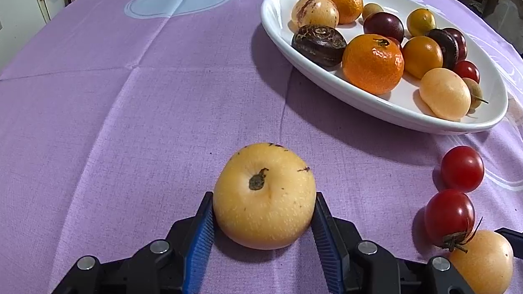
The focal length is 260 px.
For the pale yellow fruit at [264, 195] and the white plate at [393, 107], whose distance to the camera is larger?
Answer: the white plate
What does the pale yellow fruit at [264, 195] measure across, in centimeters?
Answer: 4.3 centimeters
